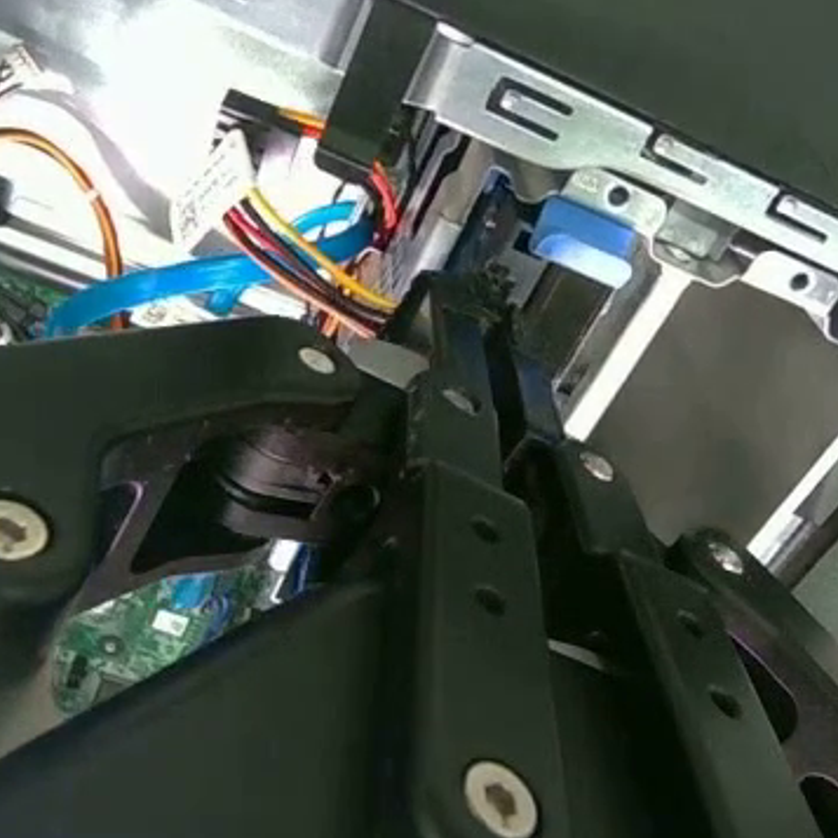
Question: Depth estimate for the blue carrier @ [588, 226], please.
Answer: 0.150 m

Question: What is the longest measurement of the blue carrier @ [588, 226]?
Answer: 0.017 m

Question: width of the blue carrier @ [588, 226]?
Answer: 0.010 m

